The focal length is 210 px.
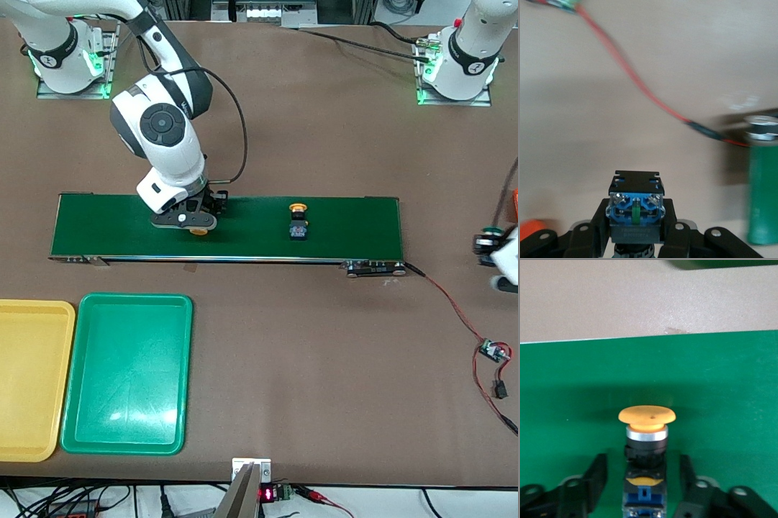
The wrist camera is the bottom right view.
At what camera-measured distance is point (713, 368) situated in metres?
0.151

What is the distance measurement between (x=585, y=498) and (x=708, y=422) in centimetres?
9.7

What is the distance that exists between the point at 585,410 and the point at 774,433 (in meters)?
0.146

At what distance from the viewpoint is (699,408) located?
155 mm

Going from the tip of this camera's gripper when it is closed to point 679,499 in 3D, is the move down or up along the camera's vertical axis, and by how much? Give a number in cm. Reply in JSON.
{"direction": "down", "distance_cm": 2.9}

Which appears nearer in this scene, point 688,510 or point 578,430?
point 688,510

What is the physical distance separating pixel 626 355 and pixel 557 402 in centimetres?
6.4

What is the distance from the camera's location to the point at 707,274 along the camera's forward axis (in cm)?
20.7

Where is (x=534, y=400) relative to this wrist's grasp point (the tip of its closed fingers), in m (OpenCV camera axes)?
(-0.085, -0.051, 0.000)

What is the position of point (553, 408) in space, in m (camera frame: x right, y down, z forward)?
(-0.074, 0.015, 0.164)

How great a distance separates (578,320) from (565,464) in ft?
0.475

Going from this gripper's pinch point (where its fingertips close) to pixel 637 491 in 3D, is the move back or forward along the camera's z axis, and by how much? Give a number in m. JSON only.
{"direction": "back", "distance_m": 0.037}

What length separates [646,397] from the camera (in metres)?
0.157

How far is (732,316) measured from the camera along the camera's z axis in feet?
0.690

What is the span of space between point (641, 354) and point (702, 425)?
70 mm

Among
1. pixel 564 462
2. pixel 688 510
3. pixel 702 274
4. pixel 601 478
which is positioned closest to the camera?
pixel 688 510

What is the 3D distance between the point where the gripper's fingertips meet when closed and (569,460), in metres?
0.060

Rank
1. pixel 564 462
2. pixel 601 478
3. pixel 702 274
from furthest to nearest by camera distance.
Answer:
pixel 702 274, pixel 564 462, pixel 601 478

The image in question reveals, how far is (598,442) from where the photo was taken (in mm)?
164

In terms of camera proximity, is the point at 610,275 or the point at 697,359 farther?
the point at 610,275

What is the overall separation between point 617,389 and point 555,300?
137 millimetres

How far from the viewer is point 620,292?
21.6cm

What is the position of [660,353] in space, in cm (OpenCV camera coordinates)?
(0.8, -2.6, 15.2)

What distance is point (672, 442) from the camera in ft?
0.526

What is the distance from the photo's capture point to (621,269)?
0.213 meters

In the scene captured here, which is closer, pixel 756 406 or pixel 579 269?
pixel 756 406

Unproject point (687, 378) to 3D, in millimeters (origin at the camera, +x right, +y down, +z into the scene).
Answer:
(28, -7, 153)
